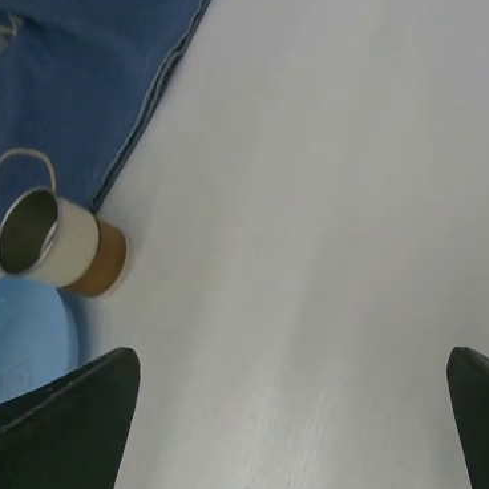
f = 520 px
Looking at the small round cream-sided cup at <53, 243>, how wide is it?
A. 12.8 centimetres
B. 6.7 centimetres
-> B
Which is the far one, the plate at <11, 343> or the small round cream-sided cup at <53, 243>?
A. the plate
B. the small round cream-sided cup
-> A
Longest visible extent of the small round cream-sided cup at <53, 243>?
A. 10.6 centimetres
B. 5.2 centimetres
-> A
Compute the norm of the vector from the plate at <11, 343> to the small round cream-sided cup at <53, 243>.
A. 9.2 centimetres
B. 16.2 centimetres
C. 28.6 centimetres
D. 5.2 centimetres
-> B
